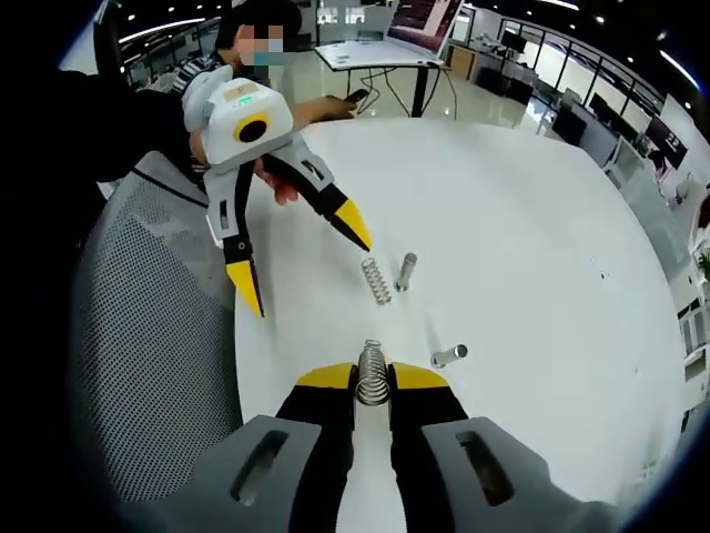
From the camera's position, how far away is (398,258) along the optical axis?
0.28 meters

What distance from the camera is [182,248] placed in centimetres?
20.5

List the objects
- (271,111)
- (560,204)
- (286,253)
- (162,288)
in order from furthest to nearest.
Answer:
(560,204) → (286,253) → (162,288) → (271,111)

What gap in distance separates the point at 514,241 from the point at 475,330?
0.527 ft

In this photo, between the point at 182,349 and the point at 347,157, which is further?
the point at 347,157

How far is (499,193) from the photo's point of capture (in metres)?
0.35

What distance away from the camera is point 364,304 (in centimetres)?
24.5

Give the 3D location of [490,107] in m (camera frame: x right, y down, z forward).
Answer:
(1.893, -2.329, 2.540)

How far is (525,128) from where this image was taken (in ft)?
7.84

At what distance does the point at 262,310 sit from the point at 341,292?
9.2 cm

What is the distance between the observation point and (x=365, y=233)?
21.0cm

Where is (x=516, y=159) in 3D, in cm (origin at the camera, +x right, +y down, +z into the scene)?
(35.3, -24.2, 42.1)

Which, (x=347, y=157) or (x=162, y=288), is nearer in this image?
(x=162, y=288)

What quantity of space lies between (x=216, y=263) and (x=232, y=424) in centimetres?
19.5

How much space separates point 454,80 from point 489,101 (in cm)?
83.1

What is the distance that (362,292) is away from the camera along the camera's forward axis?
0.830ft

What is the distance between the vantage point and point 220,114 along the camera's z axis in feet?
0.36

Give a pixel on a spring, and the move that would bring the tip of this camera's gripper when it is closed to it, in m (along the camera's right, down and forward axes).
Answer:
(372,368), offset (0.001, -0.008, -0.012)
